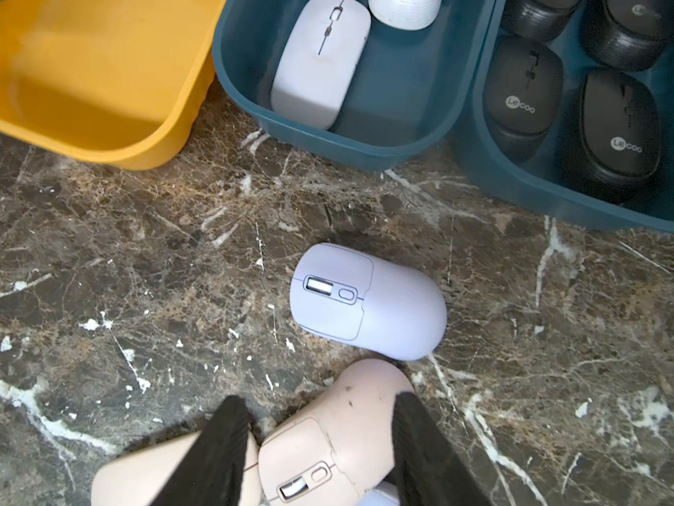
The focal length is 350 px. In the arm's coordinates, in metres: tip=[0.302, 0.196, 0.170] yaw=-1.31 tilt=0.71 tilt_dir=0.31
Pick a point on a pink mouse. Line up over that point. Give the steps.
Pink mouse: pixel (335, 443)
Going straight down, the gripper lands at: (328, 348)
Gap right in the picture ~ 0.005 m
Gap up in the picture ~ -0.046 m
Picture right, in the arm's axes = (cos(yaw), sin(yaw)) = (cos(-1.31), sin(-1.31)) = (0.258, -0.966)
Picture up, in the arm's axes = (-sin(yaw), cos(yaw)) = (0.966, 0.258)
Move = gap right * picture right + gap up * picture up = 0.005 * (0.258, -0.966) + (-0.046) * (0.966, 0.258) = (-0.043, -0.017) m
Target = tip + move = (0.302, 0.196) + (-0.043, -0.017) = (0.259, 0.179) m
Distance to move = sqrt((-0.043)**2 + (-0.017)**2) = 0.046 m
Already lined up (within 0.02 m)? 0.046 >= 0.02, so no
